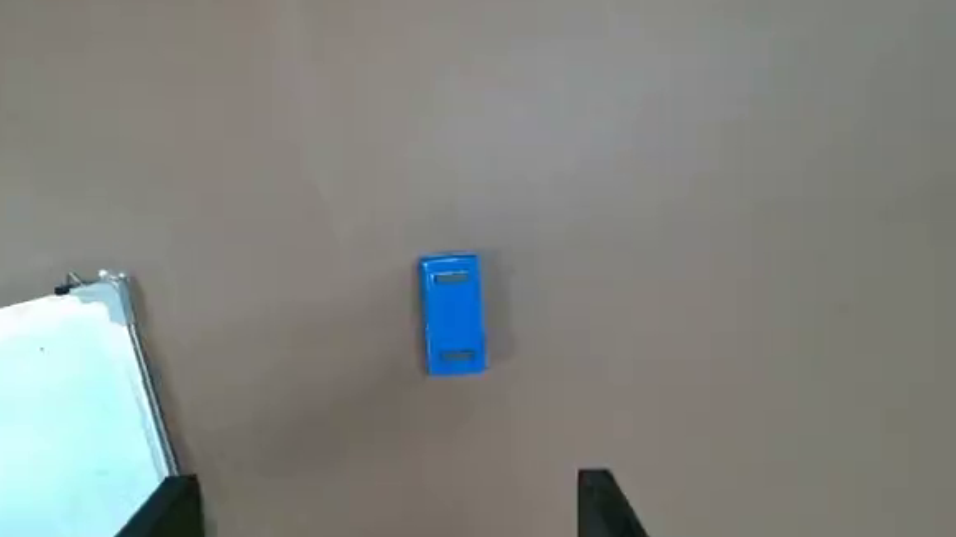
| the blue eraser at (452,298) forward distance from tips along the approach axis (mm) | 420 |
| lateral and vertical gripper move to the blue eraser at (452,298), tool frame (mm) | 26 to the right, 37 down |
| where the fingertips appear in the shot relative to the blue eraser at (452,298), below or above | below |
